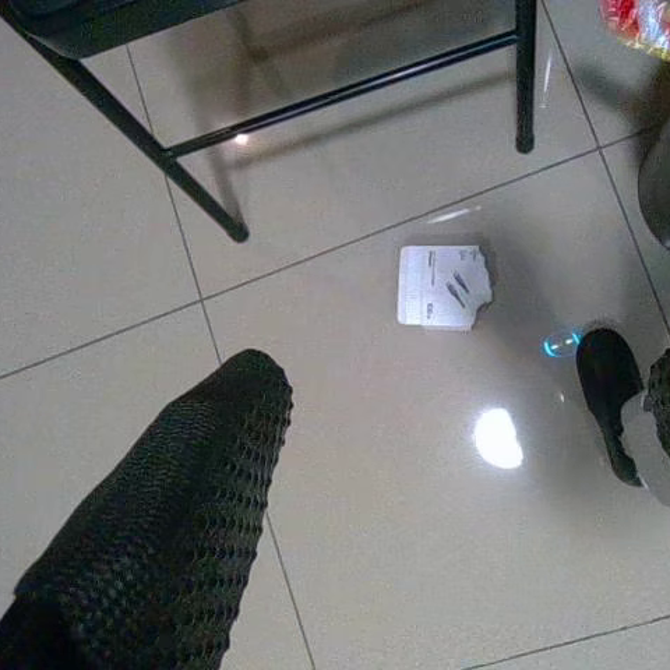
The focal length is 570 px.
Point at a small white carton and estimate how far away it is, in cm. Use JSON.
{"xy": [441, 286], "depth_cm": 68.5}
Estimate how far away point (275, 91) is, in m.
0.746
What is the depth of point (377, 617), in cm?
70.7
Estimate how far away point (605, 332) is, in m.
0.658
